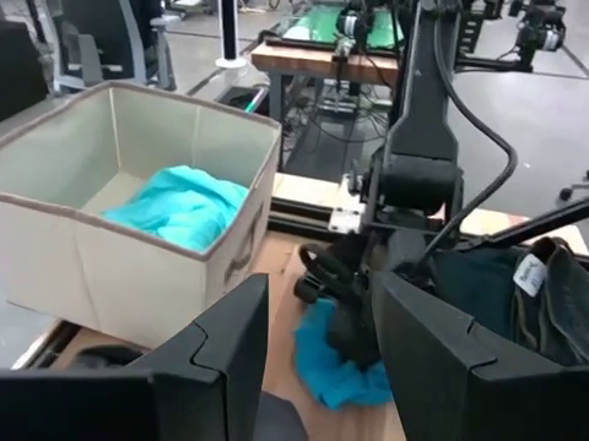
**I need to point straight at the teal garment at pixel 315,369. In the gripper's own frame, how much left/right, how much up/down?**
Right: 2.3 centimeters and down: 27.5 centimeters.

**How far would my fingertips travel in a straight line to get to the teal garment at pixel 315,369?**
40.4 centimeters.

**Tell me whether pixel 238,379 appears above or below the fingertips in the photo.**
Below.

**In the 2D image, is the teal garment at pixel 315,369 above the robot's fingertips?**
No.

